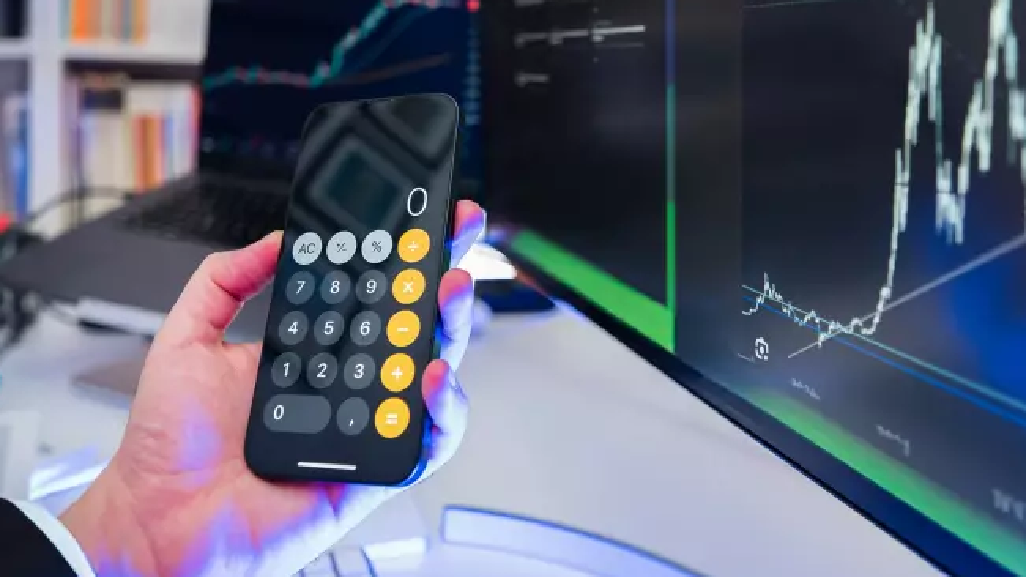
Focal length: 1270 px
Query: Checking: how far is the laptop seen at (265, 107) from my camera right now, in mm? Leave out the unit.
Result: 960
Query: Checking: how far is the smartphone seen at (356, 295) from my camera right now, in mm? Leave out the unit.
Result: 483
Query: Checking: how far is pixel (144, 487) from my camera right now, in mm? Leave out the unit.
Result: 447
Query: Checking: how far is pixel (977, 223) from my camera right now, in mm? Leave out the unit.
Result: 349
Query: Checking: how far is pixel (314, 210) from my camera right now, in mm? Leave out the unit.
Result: 505
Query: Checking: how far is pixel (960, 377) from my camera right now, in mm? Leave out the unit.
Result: 354
